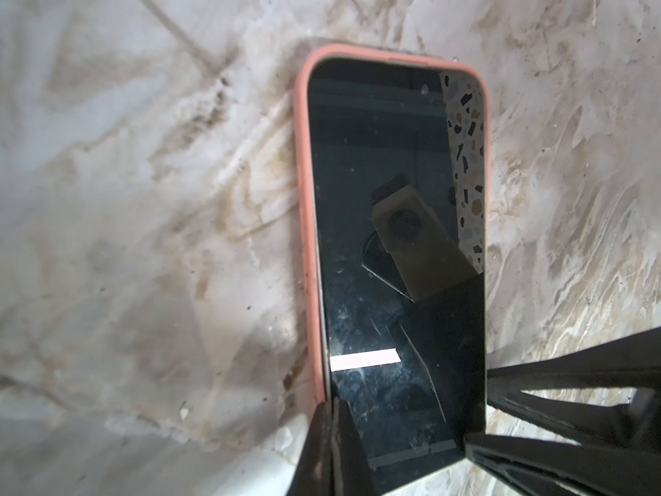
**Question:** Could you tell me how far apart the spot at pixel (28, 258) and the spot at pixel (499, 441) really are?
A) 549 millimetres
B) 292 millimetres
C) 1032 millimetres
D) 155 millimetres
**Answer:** D) 155 millimetres

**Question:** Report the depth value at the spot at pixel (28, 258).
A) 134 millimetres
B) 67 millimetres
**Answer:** B) 67 millimetres

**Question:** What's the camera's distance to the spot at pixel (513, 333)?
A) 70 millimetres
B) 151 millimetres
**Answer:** B) 151 millimetres

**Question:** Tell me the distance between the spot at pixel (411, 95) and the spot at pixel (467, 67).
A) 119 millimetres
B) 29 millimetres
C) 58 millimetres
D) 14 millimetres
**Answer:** B) 29 millimetres

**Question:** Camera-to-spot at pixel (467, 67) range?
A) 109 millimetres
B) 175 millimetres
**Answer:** A) 109 millimetres

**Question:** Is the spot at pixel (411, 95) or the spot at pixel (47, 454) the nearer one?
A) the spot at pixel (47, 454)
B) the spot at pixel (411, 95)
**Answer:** A) the spot at pixel (47, 454)

